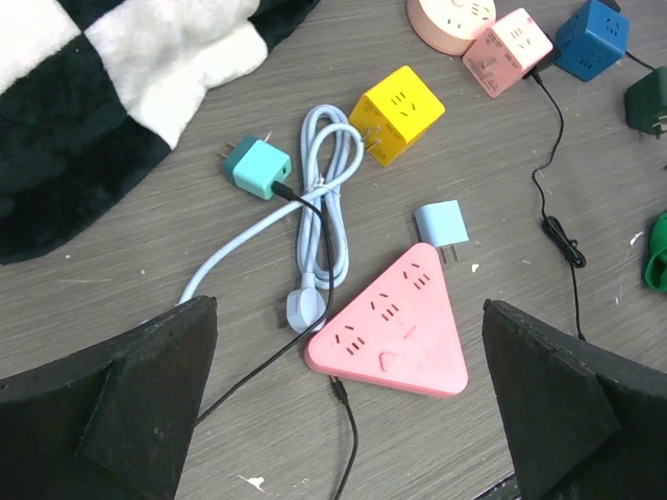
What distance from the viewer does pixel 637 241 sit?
0.519 metres

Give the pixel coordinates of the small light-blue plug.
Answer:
(441, 222)

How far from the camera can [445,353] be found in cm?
37.1

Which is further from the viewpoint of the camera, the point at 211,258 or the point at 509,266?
the point at 509,266

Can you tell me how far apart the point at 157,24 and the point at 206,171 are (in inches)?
4.90

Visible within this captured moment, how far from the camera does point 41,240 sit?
341mm

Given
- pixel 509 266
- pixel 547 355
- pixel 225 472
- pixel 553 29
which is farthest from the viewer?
pixel 553 29

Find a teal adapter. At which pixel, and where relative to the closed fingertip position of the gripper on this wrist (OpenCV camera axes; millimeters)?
[258,167], offset (-67, -88, 234)

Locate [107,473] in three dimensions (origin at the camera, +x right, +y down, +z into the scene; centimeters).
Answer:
(-4.3, 4.3, 8.7)

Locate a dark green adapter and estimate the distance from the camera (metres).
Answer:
[660,99], 0.521 metres

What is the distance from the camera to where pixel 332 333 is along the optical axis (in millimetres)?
365

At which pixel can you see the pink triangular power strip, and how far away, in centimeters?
[399,328], 37.4 centimeters

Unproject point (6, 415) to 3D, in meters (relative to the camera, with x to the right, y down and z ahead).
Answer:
(-0.044, 0.022, 0.063)

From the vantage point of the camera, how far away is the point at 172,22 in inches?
12.67

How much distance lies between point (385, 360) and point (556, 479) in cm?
27.1

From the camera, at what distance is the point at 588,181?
0.521m

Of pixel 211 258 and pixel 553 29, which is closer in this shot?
pixel 211 258

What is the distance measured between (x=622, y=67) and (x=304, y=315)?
56.6 centimetres

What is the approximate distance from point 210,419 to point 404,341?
166mm

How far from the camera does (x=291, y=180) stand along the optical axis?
16.57 inches

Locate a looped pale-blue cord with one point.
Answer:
(321,202)

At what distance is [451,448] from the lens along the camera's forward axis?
0.398 metres
